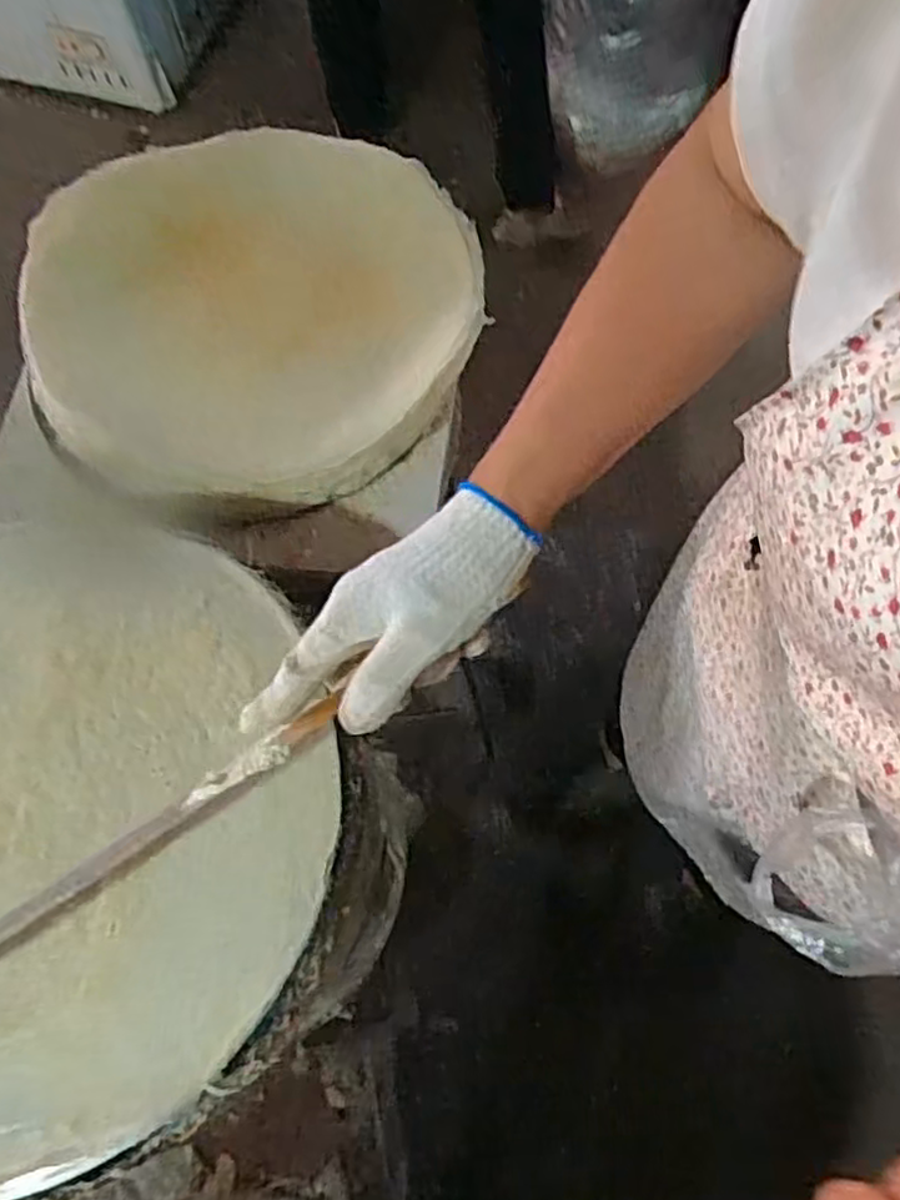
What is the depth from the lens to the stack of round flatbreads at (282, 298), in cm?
71.6
